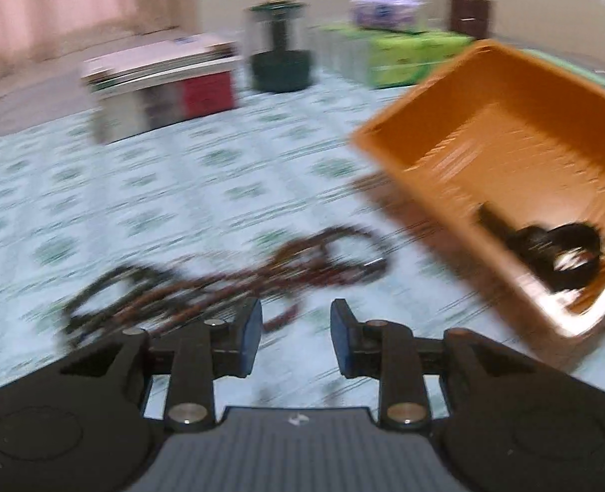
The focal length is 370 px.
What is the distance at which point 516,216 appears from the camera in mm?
281

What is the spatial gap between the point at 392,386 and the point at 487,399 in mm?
20

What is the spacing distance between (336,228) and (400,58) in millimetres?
431

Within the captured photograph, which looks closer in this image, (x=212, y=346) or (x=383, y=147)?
(x=212, y=346)

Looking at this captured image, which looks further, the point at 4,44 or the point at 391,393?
the point at 4,44

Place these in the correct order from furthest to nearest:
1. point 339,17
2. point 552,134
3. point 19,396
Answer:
point 339,17
point 552,134
point 19,396

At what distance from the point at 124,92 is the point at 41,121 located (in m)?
0.301

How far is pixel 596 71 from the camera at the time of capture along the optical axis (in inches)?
37.17

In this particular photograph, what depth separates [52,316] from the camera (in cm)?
23.3

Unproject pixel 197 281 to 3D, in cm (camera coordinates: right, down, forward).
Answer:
(-7.4, 2.6, 25.8)

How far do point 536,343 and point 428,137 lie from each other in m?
0.230

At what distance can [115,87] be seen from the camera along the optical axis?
1.434 ft

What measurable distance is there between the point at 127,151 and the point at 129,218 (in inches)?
6.75

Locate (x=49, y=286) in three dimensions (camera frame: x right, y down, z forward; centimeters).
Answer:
(-20.9, 3.7, 25.7)

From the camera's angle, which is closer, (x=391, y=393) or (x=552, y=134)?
(x=391, y=393)

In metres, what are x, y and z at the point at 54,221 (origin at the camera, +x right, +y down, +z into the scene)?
(-0.258, -0.021, 0.326)

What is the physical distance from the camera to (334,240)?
29.9 cm

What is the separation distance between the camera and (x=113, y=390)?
64mm

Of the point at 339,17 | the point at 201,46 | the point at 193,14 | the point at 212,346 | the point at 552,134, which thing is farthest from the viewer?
the point at 339,17

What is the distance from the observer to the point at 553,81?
0.269 m

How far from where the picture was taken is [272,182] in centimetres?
36.7

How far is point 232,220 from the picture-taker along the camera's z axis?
0.322m

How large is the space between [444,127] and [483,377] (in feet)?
1.108
